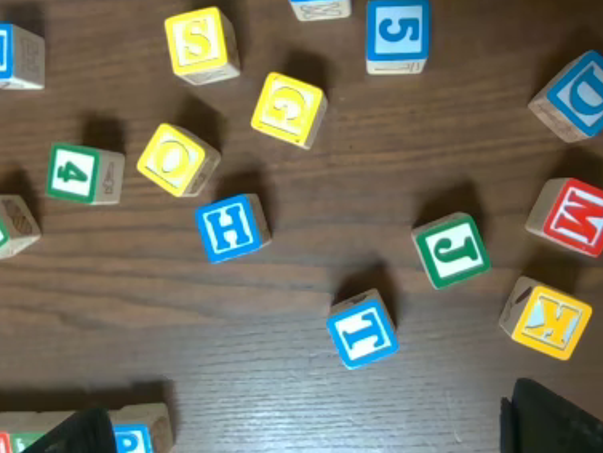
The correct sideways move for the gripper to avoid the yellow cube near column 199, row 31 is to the right.
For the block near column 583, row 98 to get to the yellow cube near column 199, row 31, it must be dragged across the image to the left.
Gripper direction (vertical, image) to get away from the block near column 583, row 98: down.
